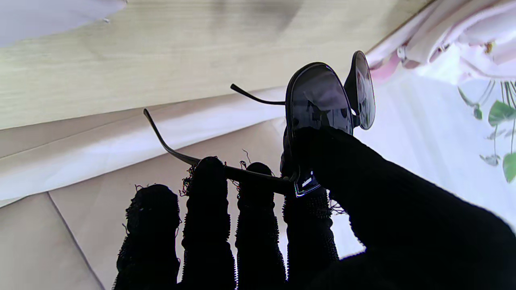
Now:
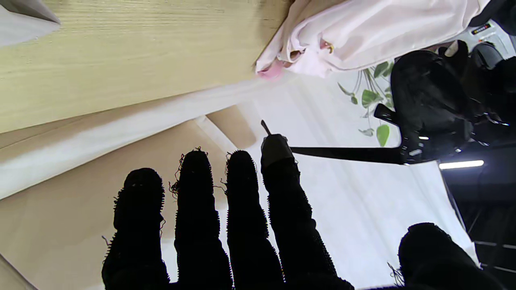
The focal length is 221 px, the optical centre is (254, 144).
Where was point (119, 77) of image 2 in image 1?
[199, 70]
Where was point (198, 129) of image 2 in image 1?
[274, 132]
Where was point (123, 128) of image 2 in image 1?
[196, 122]
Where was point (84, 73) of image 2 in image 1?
[163, 64]
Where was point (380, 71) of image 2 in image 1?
out of view
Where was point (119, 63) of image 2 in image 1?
[201, 54]
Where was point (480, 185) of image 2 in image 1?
out of view
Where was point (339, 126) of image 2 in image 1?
[452, 148]
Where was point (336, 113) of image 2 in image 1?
[451, 130]
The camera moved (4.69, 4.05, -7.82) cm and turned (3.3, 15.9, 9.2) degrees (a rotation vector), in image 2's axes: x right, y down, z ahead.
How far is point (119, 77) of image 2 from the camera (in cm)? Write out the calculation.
Match in image 1: (199, 70)
Lens distortion: small
Without the rotation = (199, 70) rotated by (-3.3, -15.9, -9.2) degrees = (117, 92)
Parallax in y = 92 - 77 = 15 px
Pixels from centre = 92 - 144 = -52 px
Depth = (focal length * move down - pixels from centre * move ahead) / parallax = (221 * 4.05 - (-52) * (-7.82)) / 15 = (895.05 - 406.64) / 15 = 488.41 / 15 = 32.6 cm
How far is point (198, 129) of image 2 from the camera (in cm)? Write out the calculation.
Match in image 1: (274, 132)
Lens distortion: small
Without the rotation = (274, 132) rotated by (-3.3, -15.9, -9.2) degrees = (211, 147)
Parallax in y = 147 - 129 = 18 px
Pixels from centre = 147 - 144 = 3 px
Depth = (focal length * move down - pixels from centre * move ahead) / parallax = (221 * 4.05 - 3 * (-7.82)) / 18 = (895.05 - (-23.46)) / 18 = 918.51 / 18 = 51.0 cm
